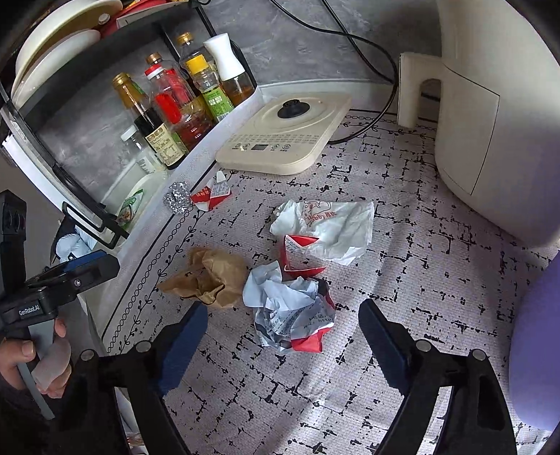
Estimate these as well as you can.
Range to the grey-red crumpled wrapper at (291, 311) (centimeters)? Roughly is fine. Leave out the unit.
14
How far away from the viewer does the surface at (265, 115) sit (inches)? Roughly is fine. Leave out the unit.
14
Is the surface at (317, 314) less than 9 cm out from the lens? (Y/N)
N
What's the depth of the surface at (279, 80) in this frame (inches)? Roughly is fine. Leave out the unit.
15
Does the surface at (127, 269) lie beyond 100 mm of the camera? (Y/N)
Y
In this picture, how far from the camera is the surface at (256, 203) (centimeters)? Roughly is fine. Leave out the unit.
27
